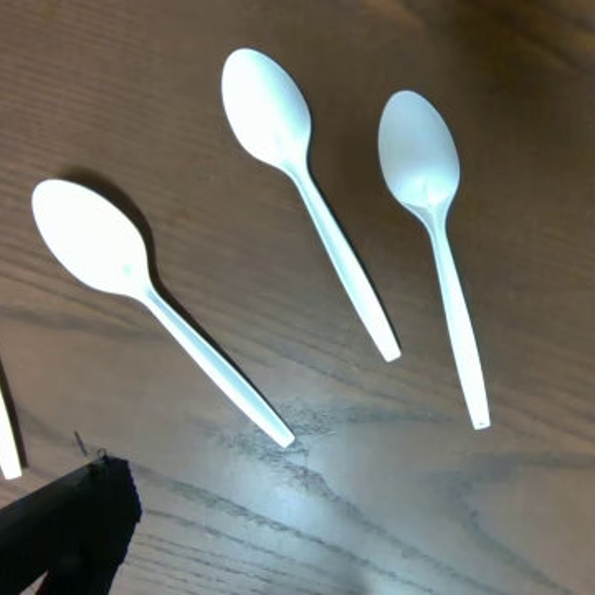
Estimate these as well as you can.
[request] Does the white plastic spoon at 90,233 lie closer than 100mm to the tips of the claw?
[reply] no
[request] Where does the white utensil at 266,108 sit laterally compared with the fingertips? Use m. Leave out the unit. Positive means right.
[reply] -0.054
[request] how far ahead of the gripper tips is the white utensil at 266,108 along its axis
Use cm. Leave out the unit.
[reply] 20.1
